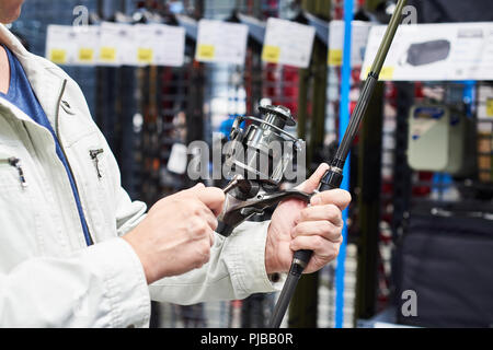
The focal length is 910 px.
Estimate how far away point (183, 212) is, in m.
1.158
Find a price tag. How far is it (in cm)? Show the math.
Pixel: (288, 43)
Endpoints: (265, 36), (311, 49)
Size in the image = sqrt((311 - 265)^2 + (49 - 36)^2) = 48 px
True size: about 11.3 cm
Depth = focal length * true size / size in the image = 910 * 11.3 / 48 = 214.2 cm
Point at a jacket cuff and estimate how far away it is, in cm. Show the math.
Pixel: (123, 283)
Endpoints: (109, 240), (138, 327)
Size in the image = sqrt((138 - 109)^2 + (327 - 240)^2) = 92 px
True size: about 11.4 cm
Depth = focal length * true size / size in the image = 910 * 11.4 / 92 = 112.8 cm
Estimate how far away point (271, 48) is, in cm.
214.4
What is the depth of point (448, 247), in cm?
181.2
